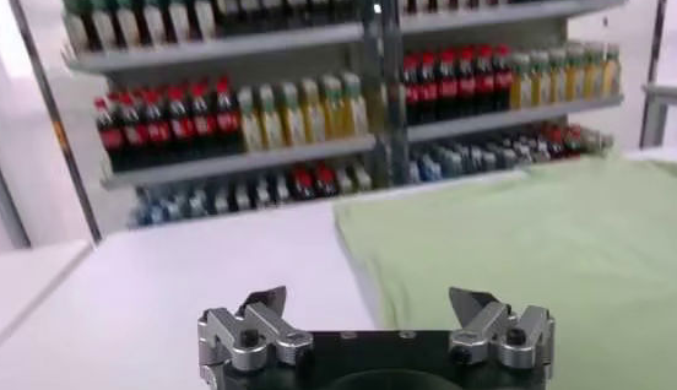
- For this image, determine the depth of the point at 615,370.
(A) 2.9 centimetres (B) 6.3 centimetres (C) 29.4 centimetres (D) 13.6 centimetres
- C
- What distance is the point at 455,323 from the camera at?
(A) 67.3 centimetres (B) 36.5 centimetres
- B
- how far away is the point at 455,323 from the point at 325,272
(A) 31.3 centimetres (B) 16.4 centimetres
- B
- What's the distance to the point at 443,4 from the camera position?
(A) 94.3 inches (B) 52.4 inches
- B
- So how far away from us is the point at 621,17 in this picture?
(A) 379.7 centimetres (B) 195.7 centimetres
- B
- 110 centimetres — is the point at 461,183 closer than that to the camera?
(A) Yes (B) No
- A
